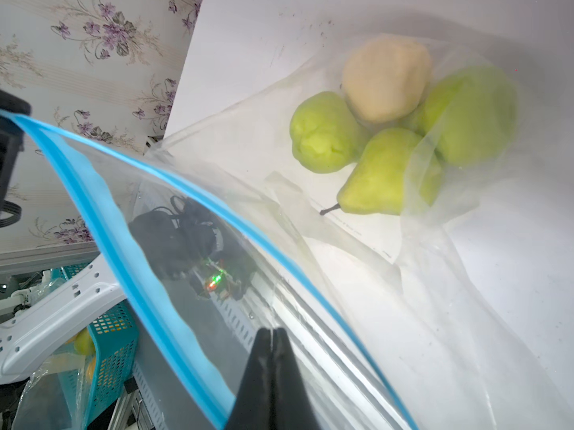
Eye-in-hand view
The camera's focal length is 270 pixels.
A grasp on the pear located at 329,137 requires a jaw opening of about 6.5 centimeters.
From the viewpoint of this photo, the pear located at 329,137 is 24.6 centimeters away.
